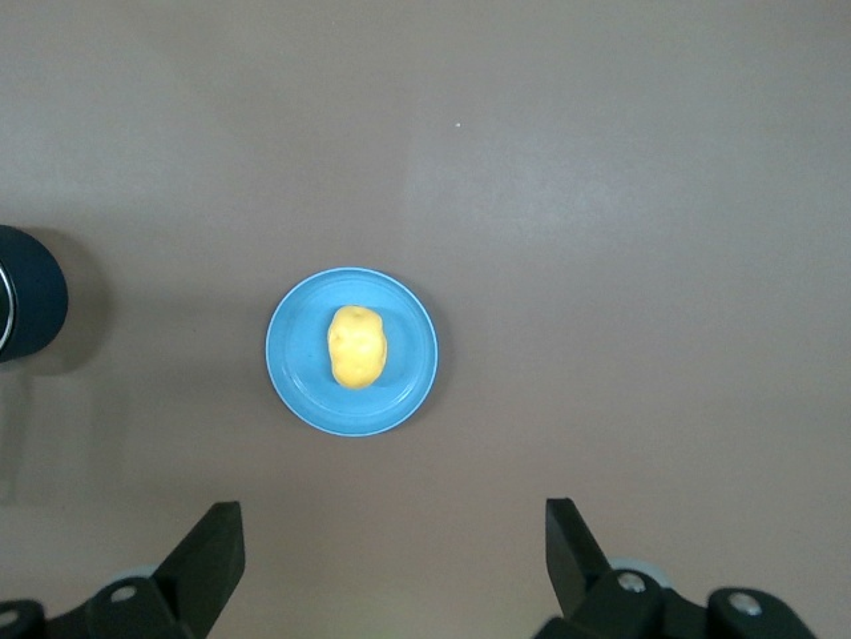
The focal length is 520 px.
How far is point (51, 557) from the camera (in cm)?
66.1
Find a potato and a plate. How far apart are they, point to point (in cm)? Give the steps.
Potato: at (358, 348), depth ~ 55.4 cm
Plate: at (414, 358), depth ~ 60.1 cm
Offset in the image plane ~ 6.0 cm
Depth offset = 60.1 - 55.4 = 4.7 cm
Distance = sqrt(offset in the image plane**2 + depth offset**2) = sqrt(6.0**2 + 4.7**2) = 7.6 cm
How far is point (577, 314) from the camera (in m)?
0.599
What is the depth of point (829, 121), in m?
0.561
